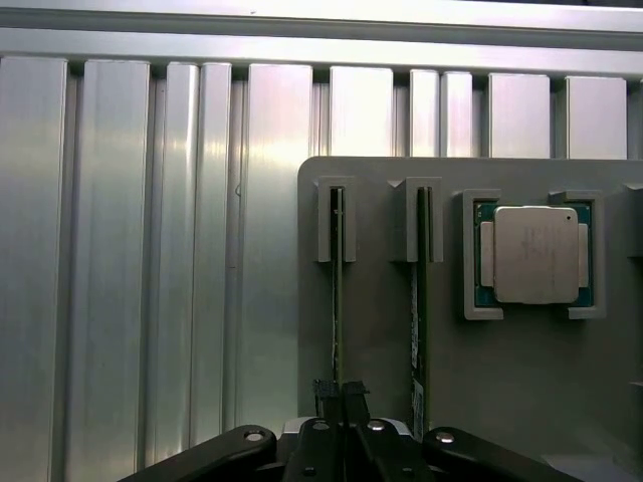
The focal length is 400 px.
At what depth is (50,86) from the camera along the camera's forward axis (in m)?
0.189

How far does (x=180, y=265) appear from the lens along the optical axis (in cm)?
19.0

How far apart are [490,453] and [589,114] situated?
0.600ft

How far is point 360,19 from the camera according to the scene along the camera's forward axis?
19.6 centimetres

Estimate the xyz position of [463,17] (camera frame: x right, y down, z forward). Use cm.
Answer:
(7.2, -11.5, 19.8)

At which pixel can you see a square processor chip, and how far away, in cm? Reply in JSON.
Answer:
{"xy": [536, 254], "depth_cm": 17.3}

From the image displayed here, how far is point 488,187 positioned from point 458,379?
3.60 inches

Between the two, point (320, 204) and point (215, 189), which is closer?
point (320, 204)

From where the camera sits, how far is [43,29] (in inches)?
7.48

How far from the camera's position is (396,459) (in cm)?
8.7

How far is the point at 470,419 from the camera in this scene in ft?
0.597

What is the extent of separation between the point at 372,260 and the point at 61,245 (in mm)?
148

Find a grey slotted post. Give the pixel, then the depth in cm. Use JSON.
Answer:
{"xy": [336, 221], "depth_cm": 16.5}

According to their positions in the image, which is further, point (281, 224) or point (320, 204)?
point (281, 224)

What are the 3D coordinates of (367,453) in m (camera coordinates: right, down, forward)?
(0.011, 0.049, 0.093)

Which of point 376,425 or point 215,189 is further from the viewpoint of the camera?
point 215,189

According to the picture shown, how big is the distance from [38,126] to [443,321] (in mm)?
214

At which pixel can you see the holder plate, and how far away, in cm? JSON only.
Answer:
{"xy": [376, 331], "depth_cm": 18.2}

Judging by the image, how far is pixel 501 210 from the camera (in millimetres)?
174

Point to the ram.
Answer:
[338,301]

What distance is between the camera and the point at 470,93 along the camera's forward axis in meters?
0.197
